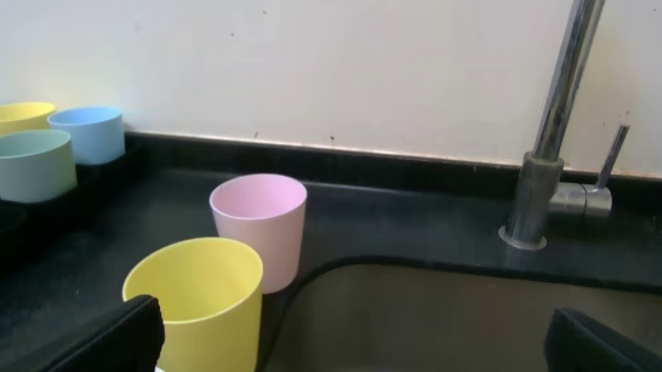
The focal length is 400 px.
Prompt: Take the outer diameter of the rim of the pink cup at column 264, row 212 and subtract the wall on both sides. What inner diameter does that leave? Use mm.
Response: 68

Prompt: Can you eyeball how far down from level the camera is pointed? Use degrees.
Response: 29

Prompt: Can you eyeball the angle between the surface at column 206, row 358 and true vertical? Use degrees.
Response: 1

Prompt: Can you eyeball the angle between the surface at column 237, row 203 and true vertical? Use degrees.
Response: 17

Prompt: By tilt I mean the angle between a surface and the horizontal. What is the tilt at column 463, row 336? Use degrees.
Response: 7

